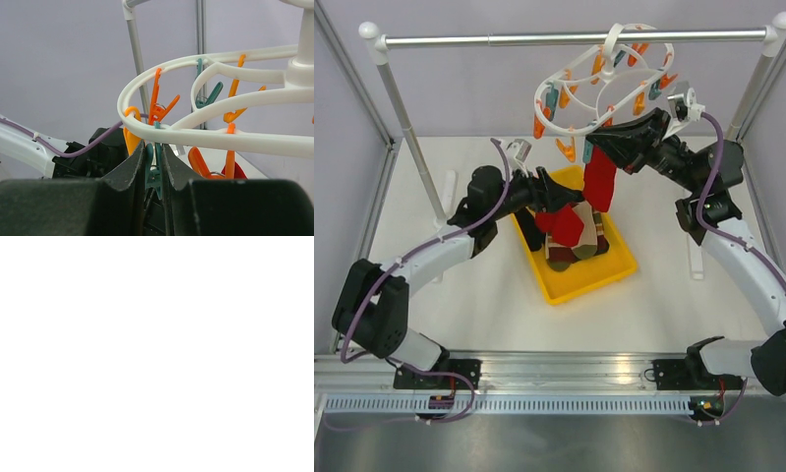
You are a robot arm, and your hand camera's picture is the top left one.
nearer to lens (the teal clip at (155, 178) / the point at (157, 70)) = the teal clip at (155, 178)
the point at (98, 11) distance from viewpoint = 0.64m
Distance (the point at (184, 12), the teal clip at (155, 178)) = 0.77m
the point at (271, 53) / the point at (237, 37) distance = 0.55m
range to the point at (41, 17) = 0.60m
